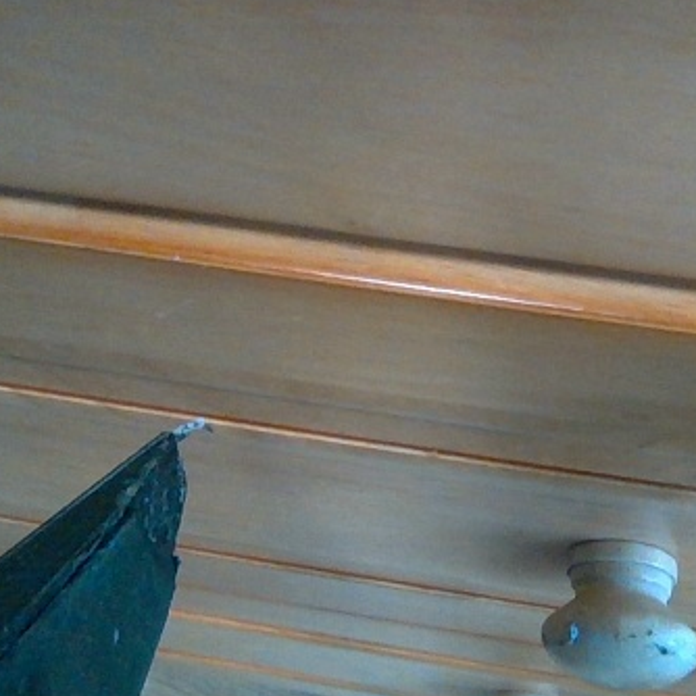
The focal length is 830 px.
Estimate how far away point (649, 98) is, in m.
0.064
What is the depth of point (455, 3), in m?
0.060
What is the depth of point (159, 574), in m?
0.090
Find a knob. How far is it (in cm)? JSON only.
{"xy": [619, 619], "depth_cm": 12.6}
